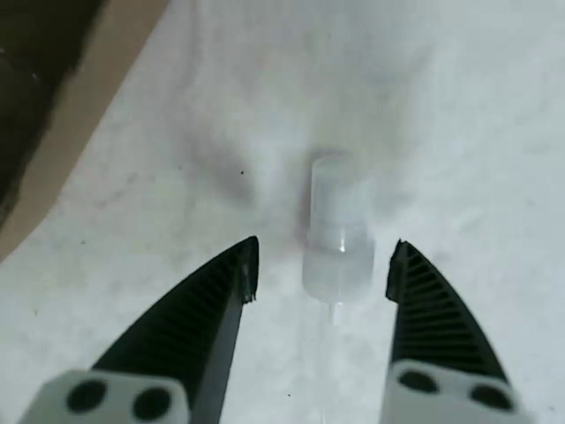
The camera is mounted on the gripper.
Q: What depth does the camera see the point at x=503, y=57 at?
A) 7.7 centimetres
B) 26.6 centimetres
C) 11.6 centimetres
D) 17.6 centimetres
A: C
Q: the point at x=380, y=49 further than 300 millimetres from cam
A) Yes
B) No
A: B
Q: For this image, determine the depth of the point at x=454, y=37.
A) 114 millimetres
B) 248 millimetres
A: A
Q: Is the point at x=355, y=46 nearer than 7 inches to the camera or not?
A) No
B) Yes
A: B
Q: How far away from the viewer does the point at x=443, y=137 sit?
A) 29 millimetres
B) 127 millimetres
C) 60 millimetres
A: B
